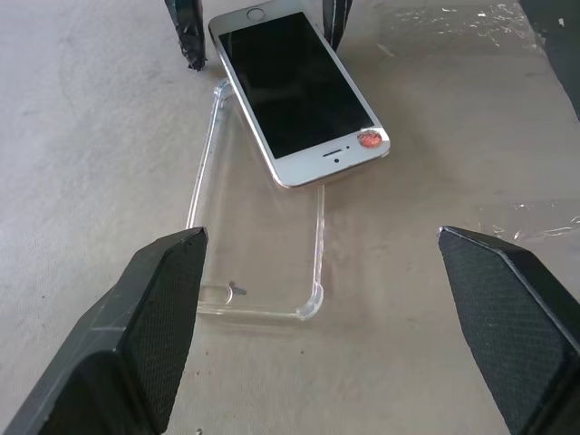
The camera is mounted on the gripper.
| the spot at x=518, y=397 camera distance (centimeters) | 6.8 |
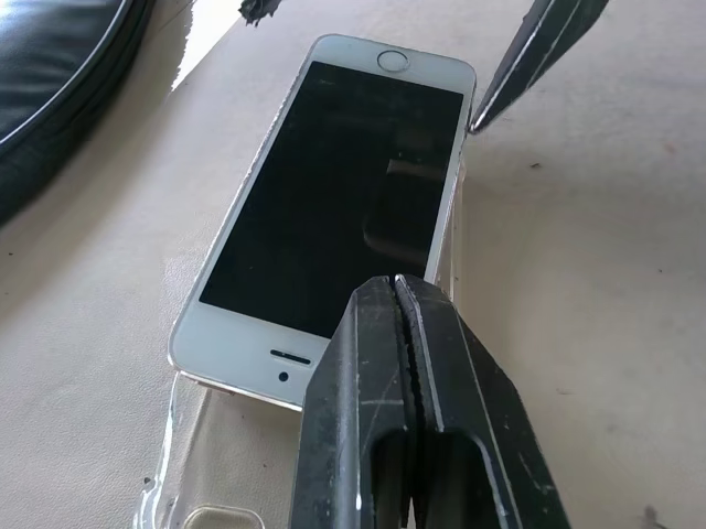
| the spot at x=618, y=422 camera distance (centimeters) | 11.2 |
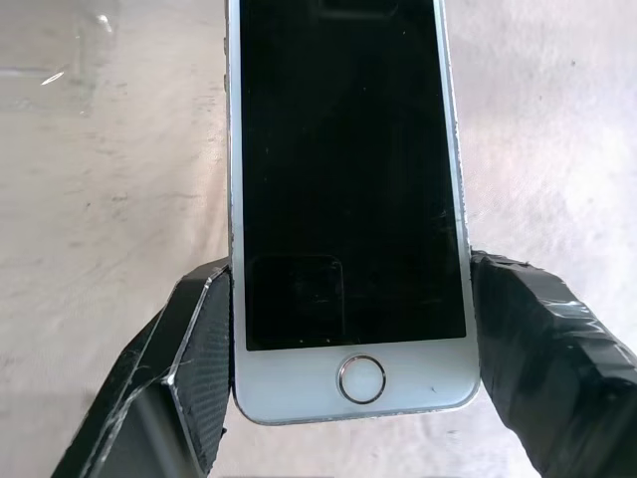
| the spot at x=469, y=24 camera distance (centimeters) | 18.6 |
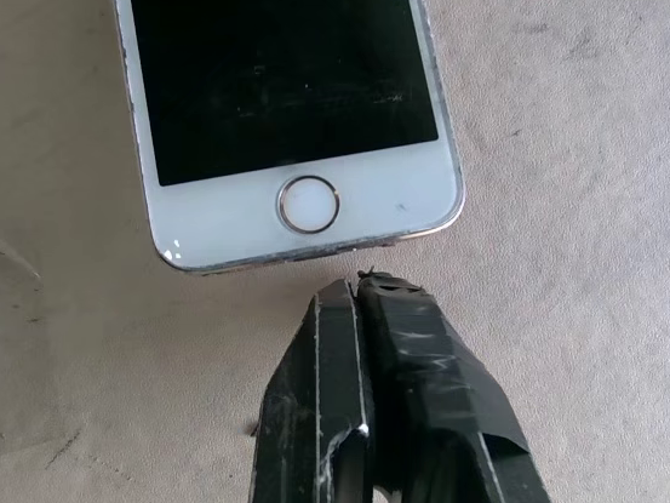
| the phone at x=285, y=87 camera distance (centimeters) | 8.7 |
